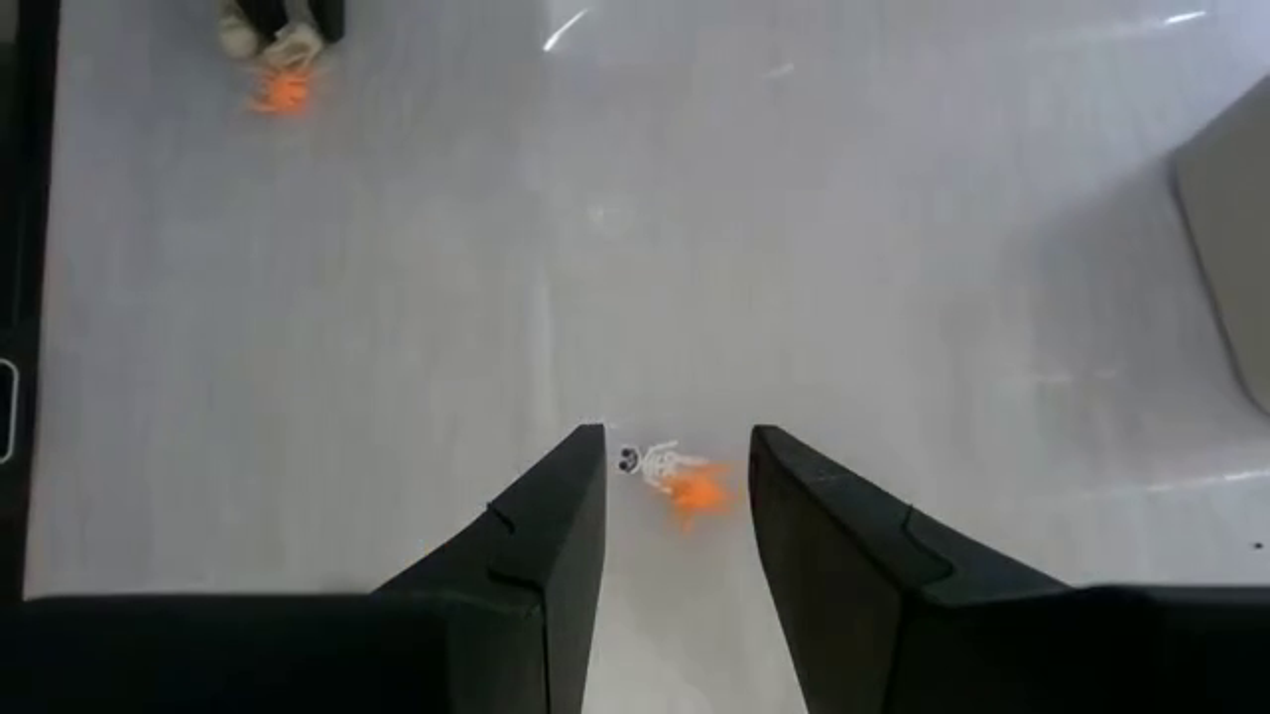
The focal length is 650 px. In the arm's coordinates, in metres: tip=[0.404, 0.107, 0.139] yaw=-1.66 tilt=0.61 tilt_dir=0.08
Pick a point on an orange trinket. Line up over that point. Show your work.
Orange trinket: pixel (677, 482)
Where the gripper would land: (700, 488)
Gap right in the picture: about -0.008 m
Gap up in the picture: about 0.002 m
Picture right, in the arm's axes = (cos(yaw), sin(yaw)) = (cos(-1.66), sin(-1.66)) = (-0.089, -0.996)
Picture up, in the arm's axes = (-sin(yaw), cos(yaw)) = (0.996, -0.089)
Move = gap right * picture right + gap up * picture up = -0.008 * (-0.089, -0.996) + 0.002 * (0.996, -0.089) = (0.003, 0.008) m
Target = tip + move = (0.404, 0.107) + (0.003, 0.008) = (0.407, 0.115) m
Length of the move = sqrt(0.003^2 + 0.008^2) = 0.009 m
Lined up to begin with (within 0.02 m)? 0.009 < 0.02, so yes
